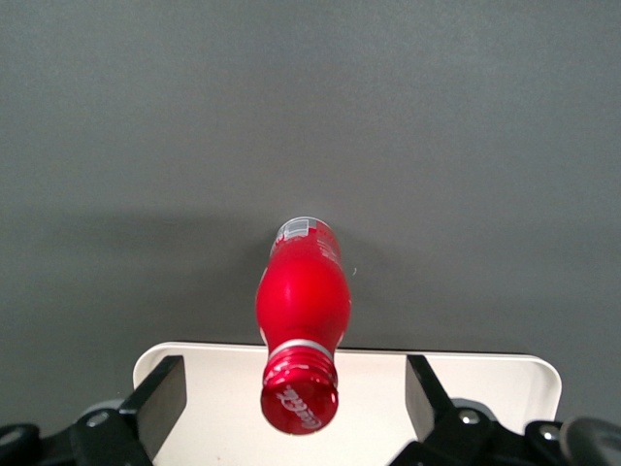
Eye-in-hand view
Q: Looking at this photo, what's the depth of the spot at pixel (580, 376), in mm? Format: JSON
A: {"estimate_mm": 345}
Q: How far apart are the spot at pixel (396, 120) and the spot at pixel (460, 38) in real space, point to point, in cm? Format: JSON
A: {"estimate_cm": 7.4}
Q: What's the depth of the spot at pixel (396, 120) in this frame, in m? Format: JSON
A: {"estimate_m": 0.286}
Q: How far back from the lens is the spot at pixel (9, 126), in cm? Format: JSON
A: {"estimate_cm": 27.7}
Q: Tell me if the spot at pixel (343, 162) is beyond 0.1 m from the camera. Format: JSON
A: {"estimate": true}
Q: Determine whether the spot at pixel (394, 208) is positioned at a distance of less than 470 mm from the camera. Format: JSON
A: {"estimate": true}
